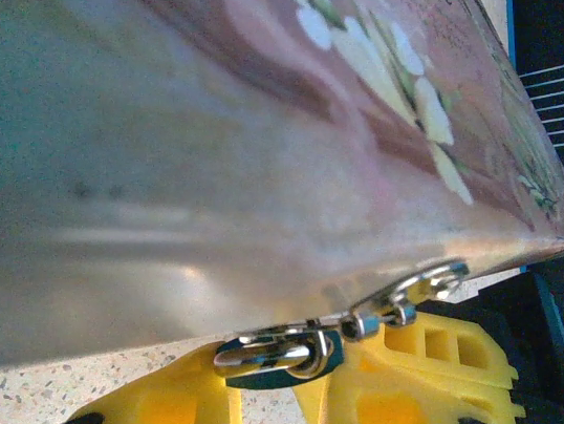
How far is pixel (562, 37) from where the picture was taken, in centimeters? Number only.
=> 59.9
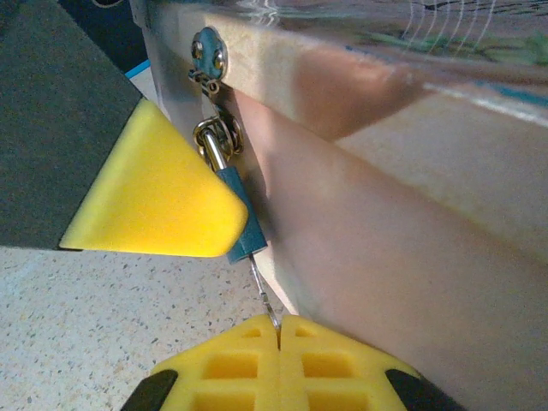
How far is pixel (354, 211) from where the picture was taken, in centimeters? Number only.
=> 7.0
